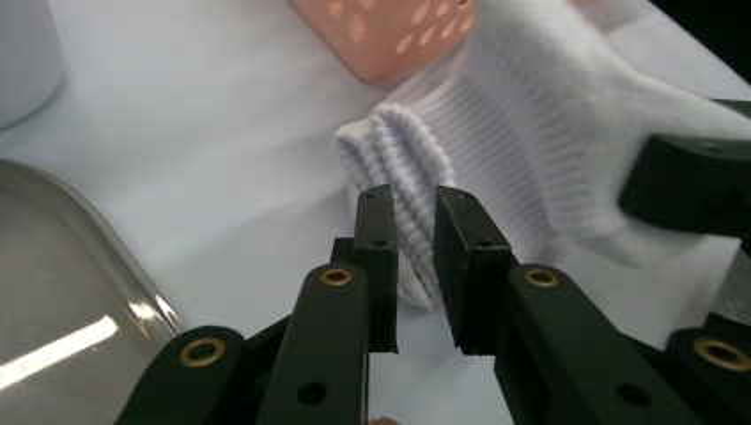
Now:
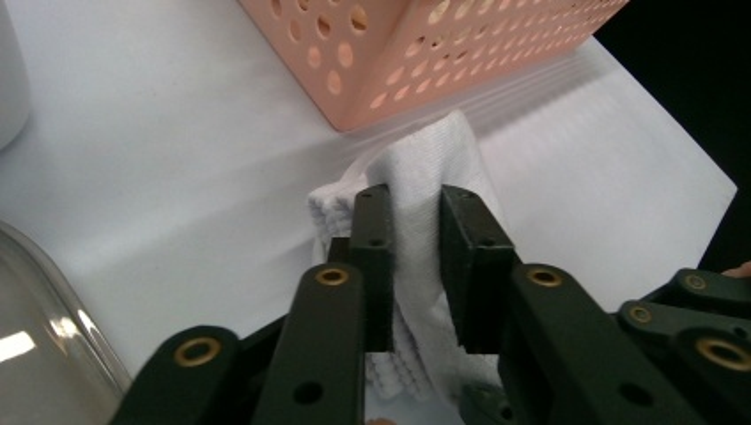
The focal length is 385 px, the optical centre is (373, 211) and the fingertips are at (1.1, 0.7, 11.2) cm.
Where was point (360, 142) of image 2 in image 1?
[387, 92]
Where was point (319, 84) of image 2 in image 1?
[342, 33]
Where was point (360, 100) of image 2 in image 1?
[384, 46]
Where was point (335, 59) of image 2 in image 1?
[357, 1]
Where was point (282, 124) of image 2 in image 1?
[307, 78]
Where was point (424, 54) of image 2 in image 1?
out of view
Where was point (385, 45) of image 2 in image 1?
out of view
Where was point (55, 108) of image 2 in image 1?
[86, 69]
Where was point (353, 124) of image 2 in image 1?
[379, 74]
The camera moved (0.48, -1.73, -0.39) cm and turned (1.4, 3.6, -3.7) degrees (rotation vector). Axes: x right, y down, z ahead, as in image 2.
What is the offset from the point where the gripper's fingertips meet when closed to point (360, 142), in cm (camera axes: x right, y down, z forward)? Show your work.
Same point in image 1: (387, 92)
Lens distortion: small
With the camera's turn undone = (387, 92) rotated by (-1.4, -3.6, 3.7) degrees = (370, 103)
Parallax in y = 103 - 142 = -39 px
Pixels from centre = 103 - 211 = -108 px
Depth = (focal length * move down - pixels from centre * move ahead) / parallax = (385 * (-1.73) - (-108) * (-0.39)) / (-39) = (-666.05 - 42.12) / (-39) = -708.17 / (-39) = 18.2 cm
Right of the camera = (x - centre x) * depth / focal length = (360 - 373) * 18.2 / 385 = -0.6 cm
Down from the camera = (y - centre y) * depth / focal length = (142 - 211) * 18.2 / 385 = -3.3 cm
From the fingertips = (right, down, depth) - fingertips = (-0.6, -3.3, 18.2) - (1.1, 0.7, 11.2) = (-1.7, -4.0, 7.0) cm
Between the fingers? no
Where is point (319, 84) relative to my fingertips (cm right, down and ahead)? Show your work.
Same point in image 1: (342, 33)
Lens distortion: small
With the camera's turn undone = (342, 33) rotated by (-1.4, -3.6, 3.7) degrees = (329, 41)
Parallax in y = 41 - 84 = -43 px
Pixels from centre = 41 - 211 = -170 px
Depth = (focal length * move down - pixels from centre * move ahead) / parallax = (385 * (-1.73) - (-170) * (-0.39)) / (-43) = (-666.05 - 66.3) / (-43) = -732.35 / (-43) = 17.0 cm
Right of the camera = (x - centre x) * depth / focal length = (319 - 373) * 17.0 / 385 = -2.4 cm
Down from the camera = (y - centre y) * depth / focal length = (84 - 211) * 17.0 / 385 = -5.6 cm
From the fingertips = (right, down, depth) - fingertips = (-2.4, -5.6, 17.0) - (1.1, 0.7, 11.2) = (-3.5, -6.3, 5.8) cm
Between the fingers? no
